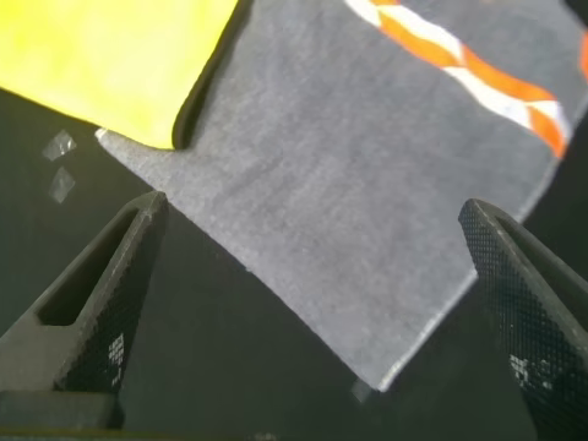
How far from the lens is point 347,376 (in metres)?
0.330

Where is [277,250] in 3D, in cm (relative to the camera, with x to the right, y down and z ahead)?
(-1.4, 2.6, 34.2)

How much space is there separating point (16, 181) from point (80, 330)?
36.0 centimetres

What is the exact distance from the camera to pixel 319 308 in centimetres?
33.4

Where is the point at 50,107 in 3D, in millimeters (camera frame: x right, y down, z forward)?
(-223, -104, 356)

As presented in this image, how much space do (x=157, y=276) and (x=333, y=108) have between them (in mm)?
213

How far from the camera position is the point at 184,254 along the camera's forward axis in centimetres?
34.5

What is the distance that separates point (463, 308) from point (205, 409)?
23.2cm

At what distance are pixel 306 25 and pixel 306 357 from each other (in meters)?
0.292

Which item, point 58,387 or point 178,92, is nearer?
point 58,387

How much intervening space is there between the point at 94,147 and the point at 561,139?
1.358 feet

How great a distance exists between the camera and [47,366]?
0.067 meters

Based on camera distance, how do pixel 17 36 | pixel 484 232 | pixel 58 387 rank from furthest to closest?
1. pixel 17 36
2. pixel 484 232
3. pixel 58 387

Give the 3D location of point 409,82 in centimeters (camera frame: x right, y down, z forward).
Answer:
(10.1, -12.1, 35.2)

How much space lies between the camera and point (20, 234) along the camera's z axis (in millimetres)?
350

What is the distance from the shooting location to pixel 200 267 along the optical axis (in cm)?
34.3

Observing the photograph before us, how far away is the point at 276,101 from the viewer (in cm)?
35.5

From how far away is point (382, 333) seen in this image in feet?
1.084

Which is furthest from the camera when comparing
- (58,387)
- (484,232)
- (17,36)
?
(17,36)

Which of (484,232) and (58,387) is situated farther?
(484,232)

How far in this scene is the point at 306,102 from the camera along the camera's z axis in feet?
1.159

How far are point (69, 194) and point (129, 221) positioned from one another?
0.976 ft

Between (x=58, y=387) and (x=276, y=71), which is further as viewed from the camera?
(x=276, y=71)
